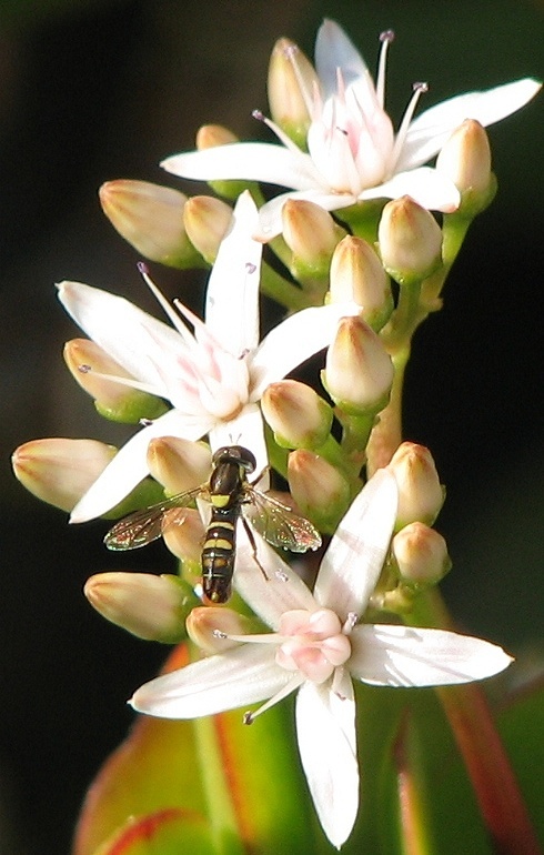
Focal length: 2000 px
> How much more remote from the camera is the surface at (24, 589) than the white petal located at (421, 656)?
approx. 0.037 m
> Can you tell if the syrphid fly is more than 0.058 m away from the camera? Answer yes or no.
yes
> Looking at this photo, what's the depth of the flower bud located at (143, 603)?
approx. 0.096 m
> Estimate the distance from the camera to the white star-shaped flower located at (321, 653).
approx. 0.093 m
> Can you estimate how far the white star-shaped flower located at (321, 653) is from the flower bud located at (143, 603)?
approx. 0.009 m
> Tell me the distance from the camera to the surface at (171, 703).
approx. 0.092 m
